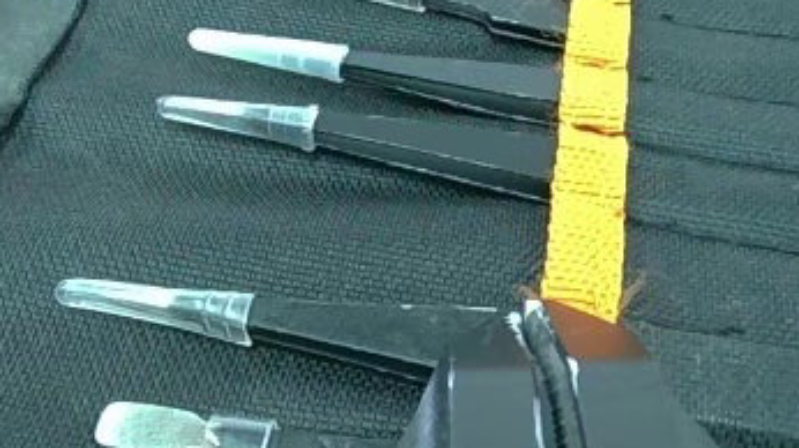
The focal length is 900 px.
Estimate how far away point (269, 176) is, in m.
0.14
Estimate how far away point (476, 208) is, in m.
0.14
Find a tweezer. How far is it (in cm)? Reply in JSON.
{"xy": [523, 93], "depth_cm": 14.8}
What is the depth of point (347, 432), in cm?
11.4
